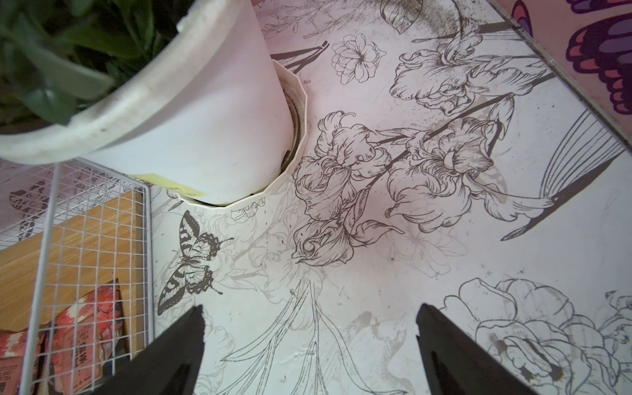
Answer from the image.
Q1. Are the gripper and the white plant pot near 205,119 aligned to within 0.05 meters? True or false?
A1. false

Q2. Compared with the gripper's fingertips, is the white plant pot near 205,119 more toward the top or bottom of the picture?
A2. top

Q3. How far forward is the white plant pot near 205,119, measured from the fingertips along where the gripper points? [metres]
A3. 0.059

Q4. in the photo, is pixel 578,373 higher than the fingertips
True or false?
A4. false

